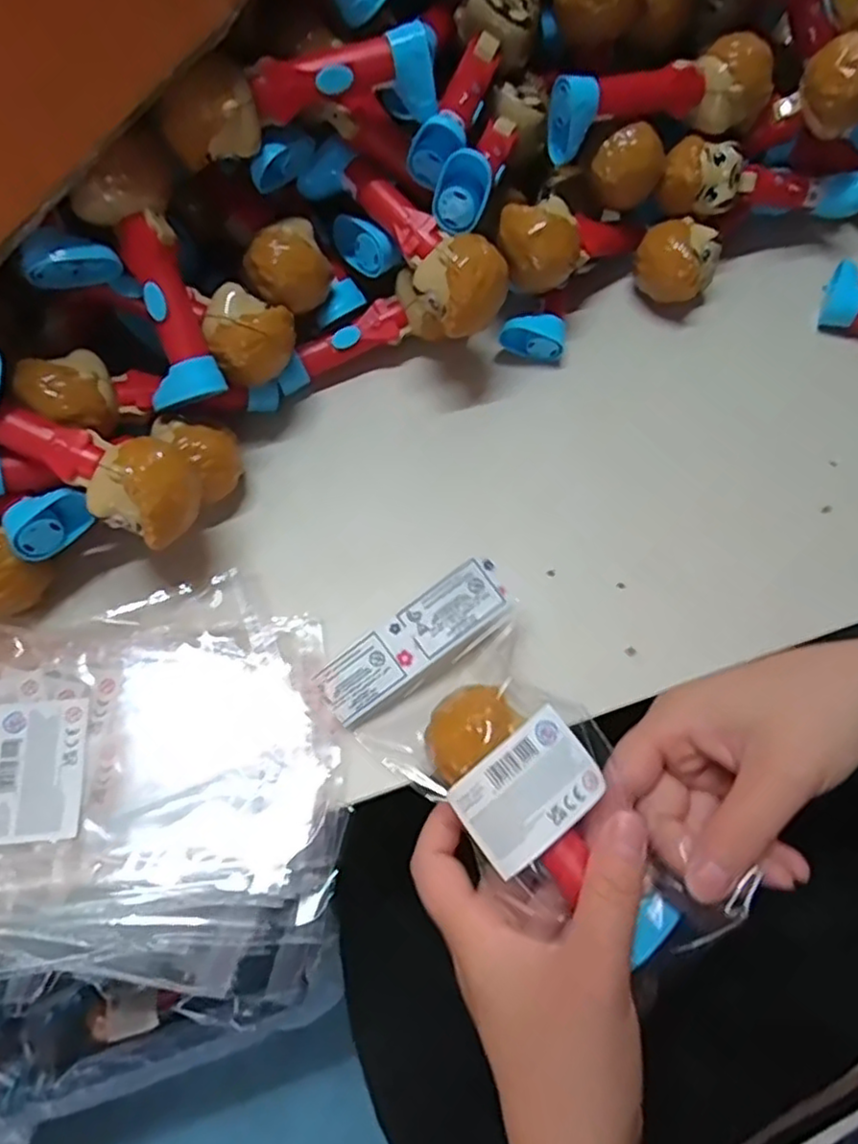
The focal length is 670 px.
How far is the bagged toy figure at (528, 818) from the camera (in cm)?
28.4
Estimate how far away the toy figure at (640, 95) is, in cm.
35.9
